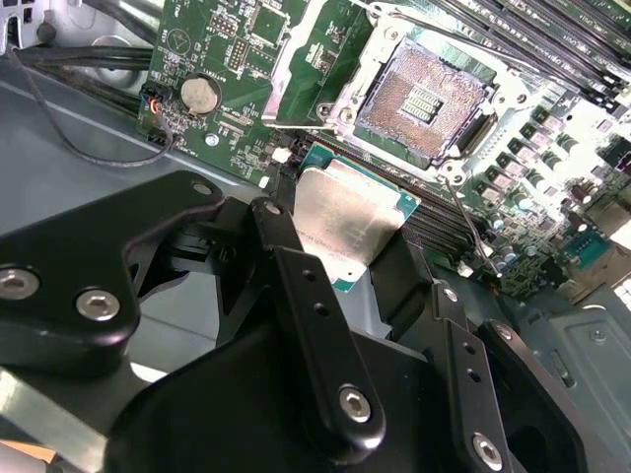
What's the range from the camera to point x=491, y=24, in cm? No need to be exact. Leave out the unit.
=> 19
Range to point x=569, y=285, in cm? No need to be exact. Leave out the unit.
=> 26
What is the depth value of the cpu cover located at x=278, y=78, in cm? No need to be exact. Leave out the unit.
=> 21
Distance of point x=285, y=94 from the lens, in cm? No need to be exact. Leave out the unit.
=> 22
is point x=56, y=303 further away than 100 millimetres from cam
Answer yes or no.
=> no
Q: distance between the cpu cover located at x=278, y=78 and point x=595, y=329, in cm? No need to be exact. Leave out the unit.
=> 24
